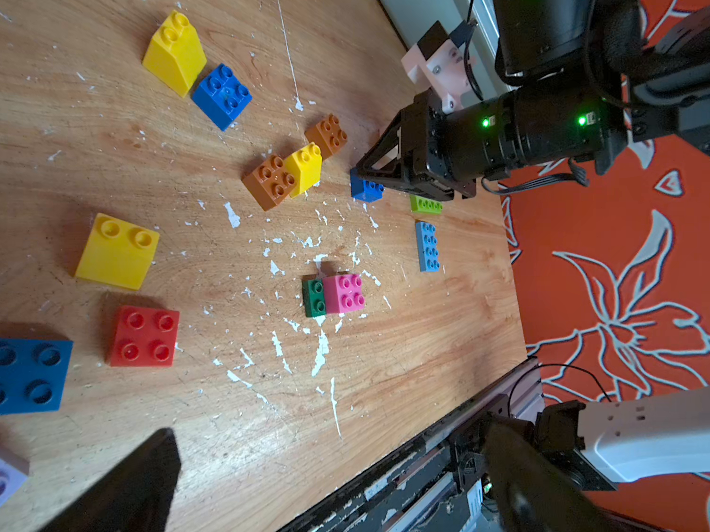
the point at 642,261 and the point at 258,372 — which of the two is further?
the point at 642,261

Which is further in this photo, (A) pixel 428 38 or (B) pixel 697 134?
(A) pixel 428 38

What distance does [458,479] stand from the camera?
42.9 cm

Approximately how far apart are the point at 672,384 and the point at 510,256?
1.067 ft

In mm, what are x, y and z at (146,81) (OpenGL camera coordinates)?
(-148, 123, -211)

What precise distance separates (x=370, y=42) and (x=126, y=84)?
0.333 meters

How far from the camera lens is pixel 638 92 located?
0.634ft

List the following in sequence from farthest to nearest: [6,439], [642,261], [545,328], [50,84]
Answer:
1. [545,328]
2. [642,261]
3. [50,84]
4. [6,439]

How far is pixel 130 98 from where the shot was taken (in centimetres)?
20.2

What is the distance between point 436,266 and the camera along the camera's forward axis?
0.446 metres

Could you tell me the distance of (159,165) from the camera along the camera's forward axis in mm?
209

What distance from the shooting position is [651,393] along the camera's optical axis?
24.39 inches

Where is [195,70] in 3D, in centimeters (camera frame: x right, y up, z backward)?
(-11.9, 13.6, -22.4)

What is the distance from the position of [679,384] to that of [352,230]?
2.151 ft

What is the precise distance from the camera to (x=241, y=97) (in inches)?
9.47

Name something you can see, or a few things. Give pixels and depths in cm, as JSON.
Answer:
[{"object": "dark green plate", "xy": [314, 299], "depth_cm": 28.3}]

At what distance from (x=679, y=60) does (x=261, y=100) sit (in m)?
0.278

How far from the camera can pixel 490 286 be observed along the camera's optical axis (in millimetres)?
607
